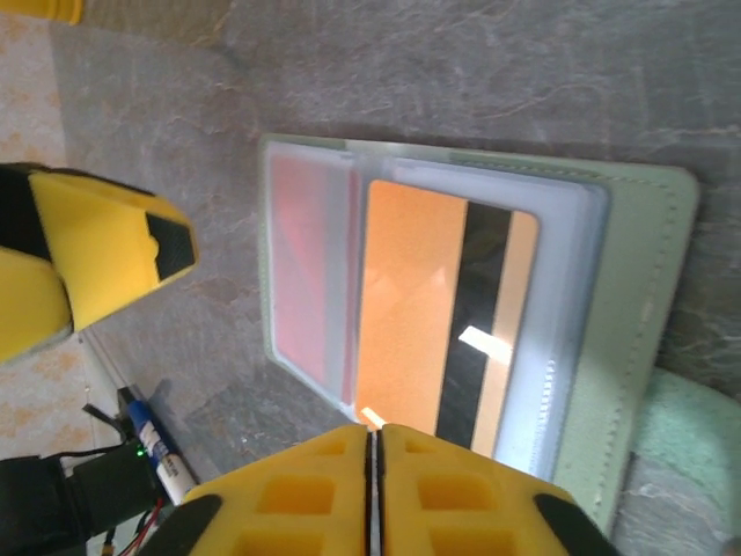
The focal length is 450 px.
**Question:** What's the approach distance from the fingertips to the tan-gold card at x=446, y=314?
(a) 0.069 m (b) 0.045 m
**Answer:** (b) 0.045 m

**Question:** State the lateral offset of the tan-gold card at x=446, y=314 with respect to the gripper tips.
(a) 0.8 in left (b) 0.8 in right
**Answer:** (b) 0.8 in right

